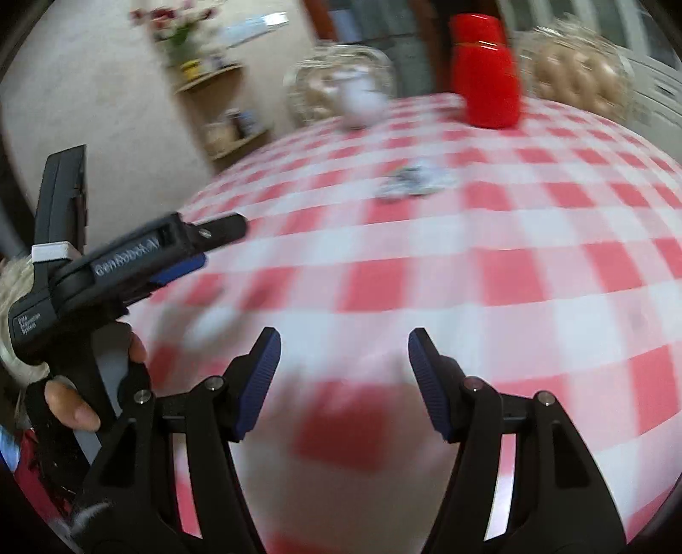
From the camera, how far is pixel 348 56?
1009 mm

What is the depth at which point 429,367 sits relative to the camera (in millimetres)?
89

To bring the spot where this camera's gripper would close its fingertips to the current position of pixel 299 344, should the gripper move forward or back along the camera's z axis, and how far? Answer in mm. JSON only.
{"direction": "forward", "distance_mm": 62}

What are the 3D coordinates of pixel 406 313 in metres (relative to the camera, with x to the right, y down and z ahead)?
(0.044, 0.033, 0.181)

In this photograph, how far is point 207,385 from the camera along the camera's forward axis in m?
0.072

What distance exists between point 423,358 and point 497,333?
8.2cm

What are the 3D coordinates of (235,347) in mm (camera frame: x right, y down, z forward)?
(-94, 70, 208)

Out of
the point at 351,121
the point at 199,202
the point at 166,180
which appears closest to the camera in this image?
the point at 351,121

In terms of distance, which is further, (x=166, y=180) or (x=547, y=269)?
(x=166, y=180)

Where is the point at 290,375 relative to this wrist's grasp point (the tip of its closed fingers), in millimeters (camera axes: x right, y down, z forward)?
(-40, 41, 44)

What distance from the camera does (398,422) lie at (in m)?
0.127

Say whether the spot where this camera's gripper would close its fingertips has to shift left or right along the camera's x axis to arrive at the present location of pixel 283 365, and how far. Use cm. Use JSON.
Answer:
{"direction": "left", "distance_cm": 4.6}

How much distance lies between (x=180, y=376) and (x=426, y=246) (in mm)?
260

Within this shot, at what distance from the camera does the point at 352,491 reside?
10.3cm

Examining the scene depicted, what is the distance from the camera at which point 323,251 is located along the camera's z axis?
0.870ft

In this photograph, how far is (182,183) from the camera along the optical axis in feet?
2.977

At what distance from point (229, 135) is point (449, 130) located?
0.941 meters

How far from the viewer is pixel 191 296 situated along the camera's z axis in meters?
0.290

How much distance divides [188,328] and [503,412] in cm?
28.8

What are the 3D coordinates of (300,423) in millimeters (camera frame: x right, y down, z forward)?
(-28, 99, 143)

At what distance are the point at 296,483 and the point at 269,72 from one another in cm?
147.8

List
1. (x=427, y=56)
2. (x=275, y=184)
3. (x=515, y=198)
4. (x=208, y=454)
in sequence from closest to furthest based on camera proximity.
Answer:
1. (x=208, y=454)
2. (x=515, y=198)
3. (x=275, y=184)
4. (x=427, y=56)

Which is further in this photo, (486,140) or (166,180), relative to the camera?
(166,180)

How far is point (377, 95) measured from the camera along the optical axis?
51.4cm

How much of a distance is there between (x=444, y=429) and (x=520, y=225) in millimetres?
209

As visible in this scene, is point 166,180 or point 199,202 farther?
point 166,180

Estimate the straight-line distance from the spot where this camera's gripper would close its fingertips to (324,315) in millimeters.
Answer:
77
